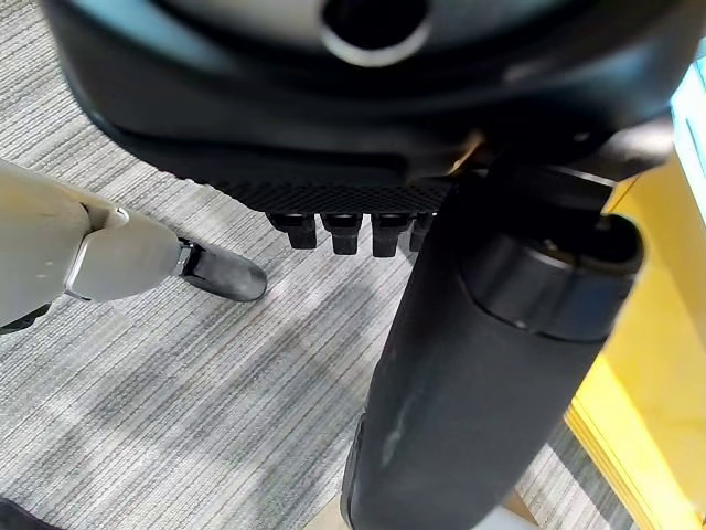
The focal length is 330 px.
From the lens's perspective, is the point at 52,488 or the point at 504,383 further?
the point at 52,488

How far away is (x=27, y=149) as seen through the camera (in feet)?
1.586

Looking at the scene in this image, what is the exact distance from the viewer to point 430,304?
7.4 cm

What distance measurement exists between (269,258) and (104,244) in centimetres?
30.8

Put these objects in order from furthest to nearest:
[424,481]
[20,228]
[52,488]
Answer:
[52,488] > [20,228] > [424,481]

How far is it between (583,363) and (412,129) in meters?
0.058

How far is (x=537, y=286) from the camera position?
6.1 cm

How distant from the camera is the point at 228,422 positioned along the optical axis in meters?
0.510

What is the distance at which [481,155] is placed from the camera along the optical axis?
0.064 metres

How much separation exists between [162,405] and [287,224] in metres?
0.462

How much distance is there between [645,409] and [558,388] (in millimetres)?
665

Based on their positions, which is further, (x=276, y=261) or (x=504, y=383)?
(x=276, y=261)

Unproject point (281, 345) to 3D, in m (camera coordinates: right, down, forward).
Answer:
(-0.140, 0.110, 0.540)

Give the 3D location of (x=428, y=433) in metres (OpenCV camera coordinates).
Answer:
(0.015, 0.039, 0.085)

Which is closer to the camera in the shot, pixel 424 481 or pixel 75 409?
pixel 424 481

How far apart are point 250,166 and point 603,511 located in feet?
3.186

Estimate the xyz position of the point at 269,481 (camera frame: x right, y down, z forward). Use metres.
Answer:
(-0.155, 0.319, 0.523)

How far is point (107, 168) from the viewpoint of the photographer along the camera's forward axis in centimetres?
49.9

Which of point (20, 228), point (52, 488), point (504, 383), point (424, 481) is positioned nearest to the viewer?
point (504, 383)

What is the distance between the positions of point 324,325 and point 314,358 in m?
0.056

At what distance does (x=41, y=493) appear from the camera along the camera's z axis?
445 mm

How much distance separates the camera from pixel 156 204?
19.88 inches

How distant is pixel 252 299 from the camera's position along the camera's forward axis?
0.527 m
